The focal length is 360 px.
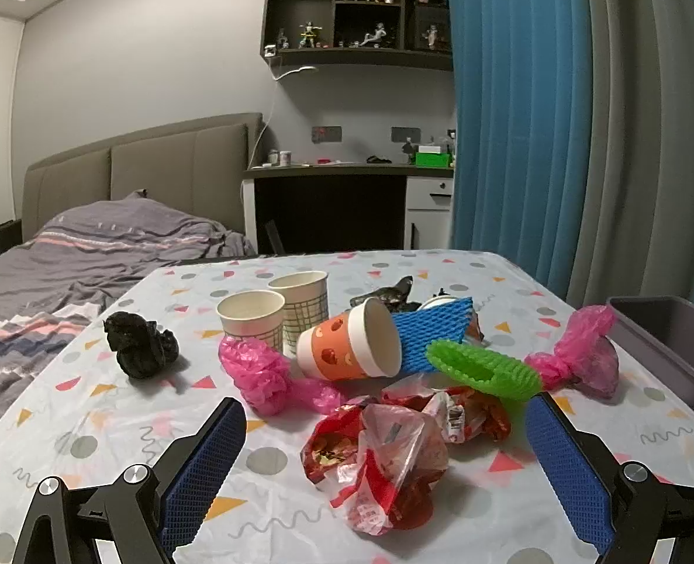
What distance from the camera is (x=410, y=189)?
1.509m

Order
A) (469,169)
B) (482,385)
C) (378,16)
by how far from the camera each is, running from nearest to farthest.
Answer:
(482,385), (469,169), (378,16)

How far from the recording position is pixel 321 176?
5.620 feet

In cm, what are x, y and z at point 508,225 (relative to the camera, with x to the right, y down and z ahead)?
(49.5, -18.2, 101.1)

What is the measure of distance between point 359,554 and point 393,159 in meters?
2.052

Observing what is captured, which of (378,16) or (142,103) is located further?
(142,103)

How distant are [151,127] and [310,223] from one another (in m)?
1.218

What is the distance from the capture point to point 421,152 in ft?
5.825

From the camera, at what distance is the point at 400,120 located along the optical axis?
75.86 inches

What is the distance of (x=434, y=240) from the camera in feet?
5.193

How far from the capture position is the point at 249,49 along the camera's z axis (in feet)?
5.608

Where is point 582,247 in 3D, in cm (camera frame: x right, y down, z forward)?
(49.6, -8.1, 63.6)

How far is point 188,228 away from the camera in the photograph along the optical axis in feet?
5.049

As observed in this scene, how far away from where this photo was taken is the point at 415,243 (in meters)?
1.591

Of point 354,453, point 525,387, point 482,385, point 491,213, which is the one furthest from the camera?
point 491,213

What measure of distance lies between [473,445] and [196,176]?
5.983 ft

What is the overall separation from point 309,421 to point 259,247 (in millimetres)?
1392

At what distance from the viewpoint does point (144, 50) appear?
1.624m

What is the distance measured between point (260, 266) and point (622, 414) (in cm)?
64.7

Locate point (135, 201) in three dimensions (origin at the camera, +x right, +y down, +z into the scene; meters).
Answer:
(-1.104, -0.424, 1.580)

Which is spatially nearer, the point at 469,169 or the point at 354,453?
the point at 354,453

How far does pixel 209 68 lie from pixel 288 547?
2254 millimetres

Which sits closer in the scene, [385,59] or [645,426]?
[645,426]
